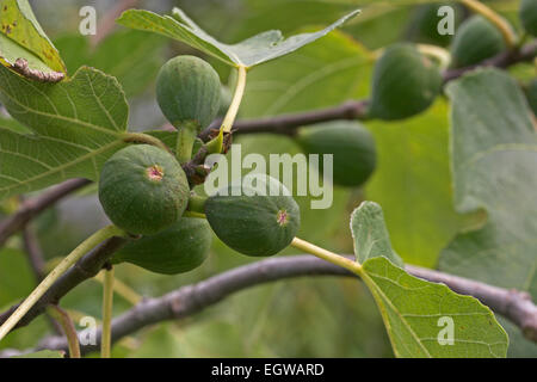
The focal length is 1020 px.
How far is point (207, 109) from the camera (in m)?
0.406
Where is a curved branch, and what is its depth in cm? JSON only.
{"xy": [289, 270], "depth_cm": 48.6}
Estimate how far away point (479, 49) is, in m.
0.627
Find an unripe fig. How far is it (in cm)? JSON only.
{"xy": [170, 248], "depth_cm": 40.5}
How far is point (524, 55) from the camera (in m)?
0.626
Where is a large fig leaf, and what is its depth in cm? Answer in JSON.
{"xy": [220, 49], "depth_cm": 42.8}
